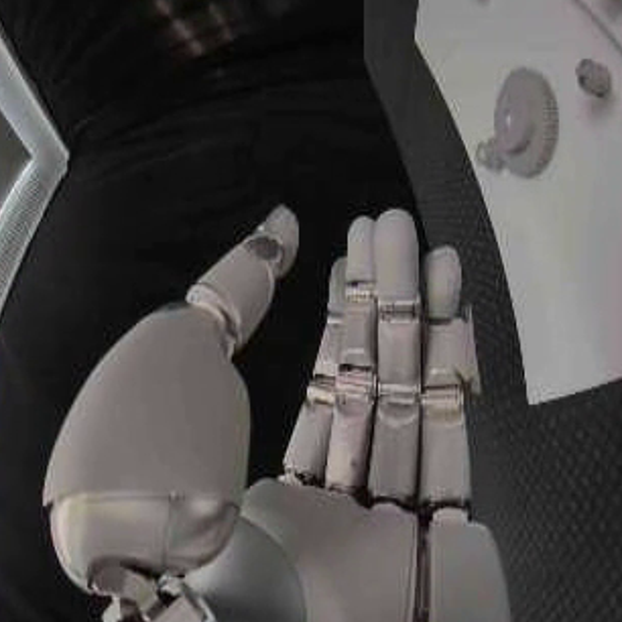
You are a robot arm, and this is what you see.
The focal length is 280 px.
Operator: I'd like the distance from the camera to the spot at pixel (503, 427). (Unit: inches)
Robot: 8.7
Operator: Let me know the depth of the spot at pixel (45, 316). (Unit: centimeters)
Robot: 86.3
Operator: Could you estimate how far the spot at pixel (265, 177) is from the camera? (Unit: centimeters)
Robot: 89.4
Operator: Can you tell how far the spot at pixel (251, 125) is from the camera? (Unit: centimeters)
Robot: 100.2
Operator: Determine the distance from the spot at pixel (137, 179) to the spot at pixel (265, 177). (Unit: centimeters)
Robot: 62.5
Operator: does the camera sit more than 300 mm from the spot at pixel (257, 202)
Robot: yes
